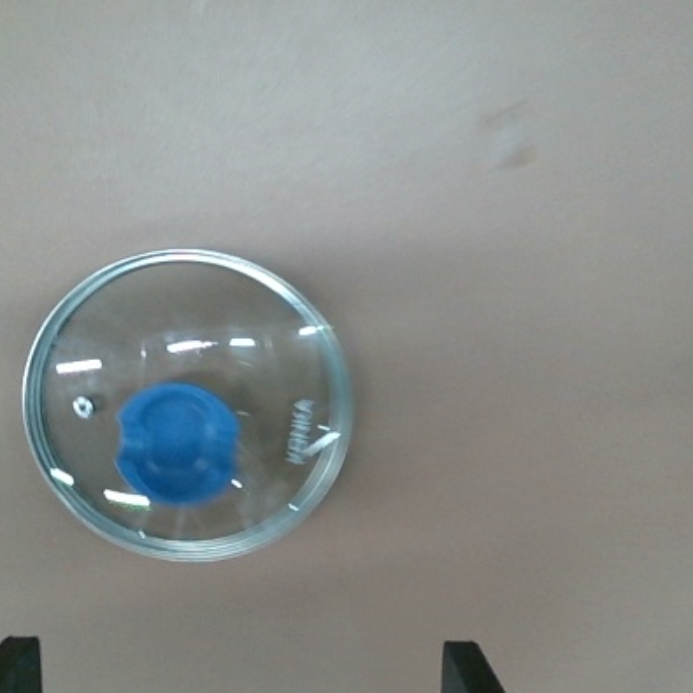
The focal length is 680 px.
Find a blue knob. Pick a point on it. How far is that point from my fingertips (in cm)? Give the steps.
Where the fingertips would meet: pixel (245, 654), depth: about 16.4 cm
Blue knob: pixel (174, 458), depth: about 32.9 cm
Ahead = object depth - fingertip depth = 32.9 - 16.4 = 16.5 cm
Right of the fingertips: about -4.4 cm
Down from the fingertips: about -3.2 cm
Straight-line distance = sqrt(ahead^2 + right^2 + down^2) = sqrt(16.5^2 + (-4.4)^2 + (-3.2)^2) = 17.4 cm
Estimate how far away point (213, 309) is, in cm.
35.2
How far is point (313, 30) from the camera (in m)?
0.318
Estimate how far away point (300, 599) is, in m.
0.409
